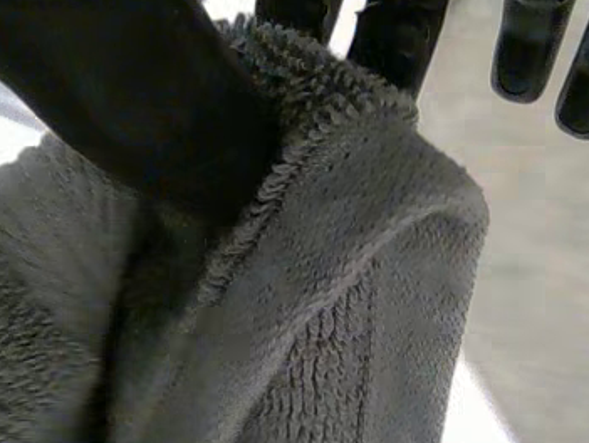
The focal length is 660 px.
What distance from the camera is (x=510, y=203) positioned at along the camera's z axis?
722mm

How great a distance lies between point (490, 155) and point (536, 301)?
0.609 ft

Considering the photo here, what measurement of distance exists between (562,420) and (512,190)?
0.25 metres

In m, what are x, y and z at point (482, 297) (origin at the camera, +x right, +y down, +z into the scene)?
(0.205, 0.083, 0.709)

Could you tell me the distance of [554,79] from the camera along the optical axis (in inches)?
28.99

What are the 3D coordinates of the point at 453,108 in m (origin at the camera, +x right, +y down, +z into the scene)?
(0.196, -0.138, 0.817)

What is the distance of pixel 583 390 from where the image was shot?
60.7 cm

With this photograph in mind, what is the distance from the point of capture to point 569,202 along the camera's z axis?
67.7 cm

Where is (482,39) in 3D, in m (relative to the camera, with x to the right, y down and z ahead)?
(0.232, -0.223, 0.822)

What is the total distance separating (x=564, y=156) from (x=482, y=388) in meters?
0.26

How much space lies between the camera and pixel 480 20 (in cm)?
83.2

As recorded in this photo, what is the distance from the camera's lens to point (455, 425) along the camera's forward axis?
1.858 feet

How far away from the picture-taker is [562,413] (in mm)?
612

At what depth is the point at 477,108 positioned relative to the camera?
793 mm

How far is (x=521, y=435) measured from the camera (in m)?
0.63
